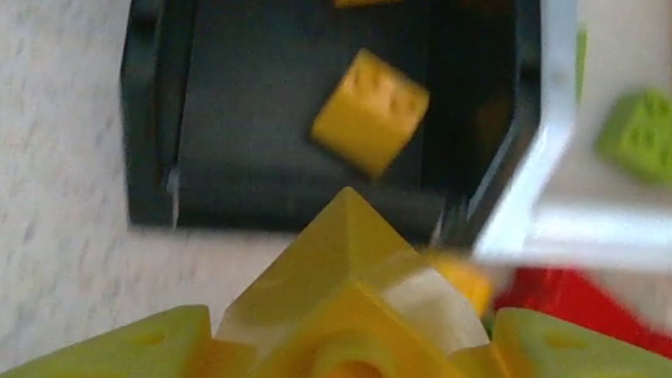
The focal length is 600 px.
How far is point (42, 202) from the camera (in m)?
0.220
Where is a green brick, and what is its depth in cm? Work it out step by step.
Position in the image: (649, 136)
Opposite edges: (632, 171), (670, 99)
Apparent size = √((670 − 632)² + (171 − 99)²) = 81 px
Actual size ≈ 3.5 cm
Distance from the camera = focal length × actual size / apparent size = 600 × 3.5 / 81 = 25.9 cm
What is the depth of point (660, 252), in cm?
22.9
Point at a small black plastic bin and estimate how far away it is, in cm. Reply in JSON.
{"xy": [234, 54], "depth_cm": 24.0}
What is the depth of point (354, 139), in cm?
22.5
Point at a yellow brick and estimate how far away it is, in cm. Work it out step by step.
Position in the image: (371, 116)
Opposite edges: (344, 156), (399, 72)
Apparent size = √((399 − 344)² + (156 − 72)²) = 100 px
Actual size ≈ 3.8 cm
Distance from the camera = focal length × actual size / apparent size = 600 × 3.8 / 100 = 22.8 cm
